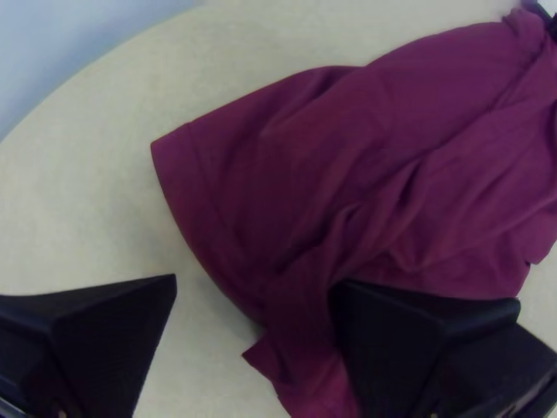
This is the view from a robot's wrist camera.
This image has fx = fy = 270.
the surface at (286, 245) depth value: 12 centimeters.
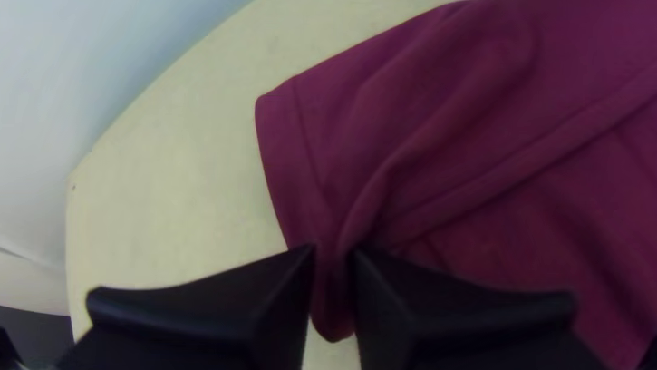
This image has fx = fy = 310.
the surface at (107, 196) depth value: 22 centimeters.
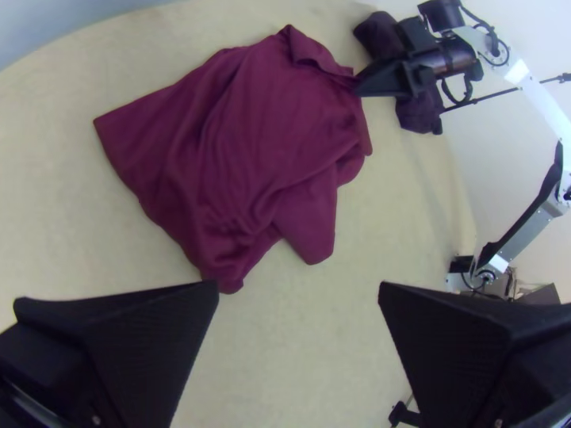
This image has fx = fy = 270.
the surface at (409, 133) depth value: 50 centimeters.
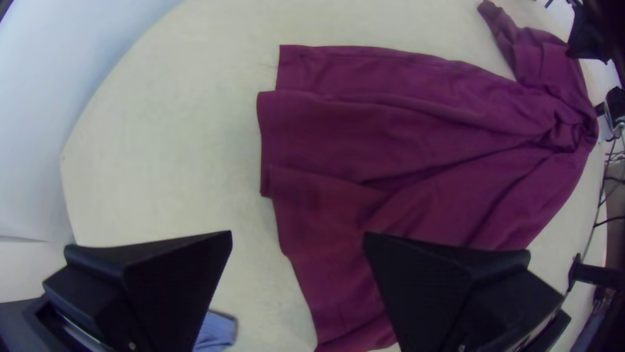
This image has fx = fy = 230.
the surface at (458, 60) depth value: 17 centimeters.
